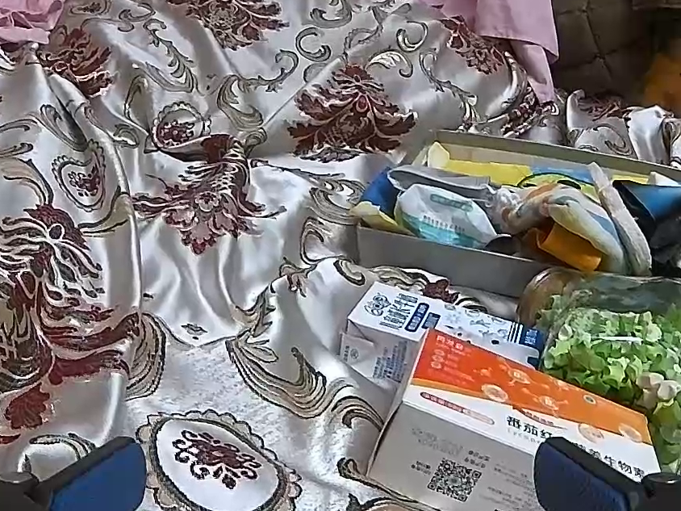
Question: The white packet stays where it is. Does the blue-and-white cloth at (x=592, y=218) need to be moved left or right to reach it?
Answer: left

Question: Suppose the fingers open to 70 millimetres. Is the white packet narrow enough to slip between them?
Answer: Yes

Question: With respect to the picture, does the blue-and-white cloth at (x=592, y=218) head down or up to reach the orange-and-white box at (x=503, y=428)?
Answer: down

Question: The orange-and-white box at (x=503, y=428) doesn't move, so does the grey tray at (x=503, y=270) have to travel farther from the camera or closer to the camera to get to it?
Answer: closer

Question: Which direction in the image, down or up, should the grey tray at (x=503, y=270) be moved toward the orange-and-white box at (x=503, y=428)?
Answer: down

